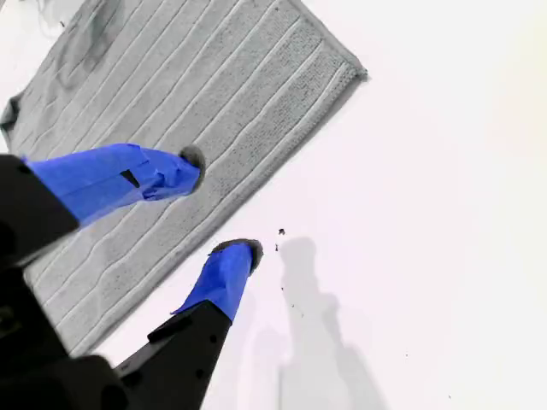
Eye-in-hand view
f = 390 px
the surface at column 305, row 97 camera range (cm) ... 21
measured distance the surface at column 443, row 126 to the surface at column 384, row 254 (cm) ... 6
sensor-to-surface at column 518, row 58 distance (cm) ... 16
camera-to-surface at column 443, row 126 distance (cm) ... 17
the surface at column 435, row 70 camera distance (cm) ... 18
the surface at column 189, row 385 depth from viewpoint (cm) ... 8
